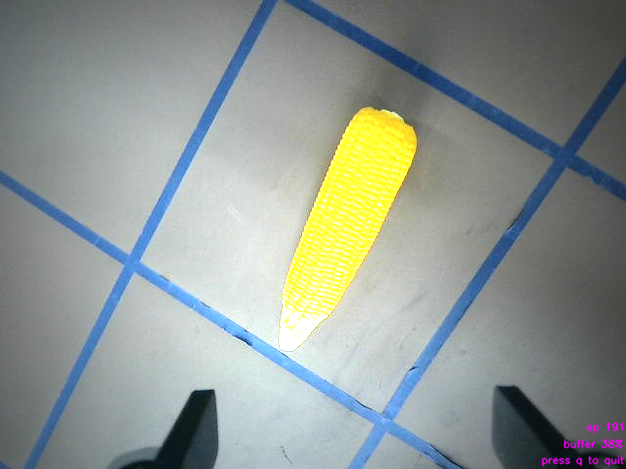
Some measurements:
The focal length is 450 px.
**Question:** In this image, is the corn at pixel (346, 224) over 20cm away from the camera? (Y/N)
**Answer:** Y.

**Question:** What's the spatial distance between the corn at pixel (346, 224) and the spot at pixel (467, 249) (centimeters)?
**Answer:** Approximately 9.9cm.

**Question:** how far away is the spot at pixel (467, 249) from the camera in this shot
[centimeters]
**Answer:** Approximately 33.3cm.

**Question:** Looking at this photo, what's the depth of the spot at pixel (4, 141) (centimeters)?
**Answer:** Approximately 37.5cm.

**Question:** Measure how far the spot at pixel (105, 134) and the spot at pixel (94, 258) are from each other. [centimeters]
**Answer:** Approximately 10.1cm.

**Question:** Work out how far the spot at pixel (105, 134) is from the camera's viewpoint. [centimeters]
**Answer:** Approximately 36.1cm.

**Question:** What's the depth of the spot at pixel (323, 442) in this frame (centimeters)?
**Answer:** Approximately 36.7cm.

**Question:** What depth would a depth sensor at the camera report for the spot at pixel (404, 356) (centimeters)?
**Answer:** Approximately 34.9cm.

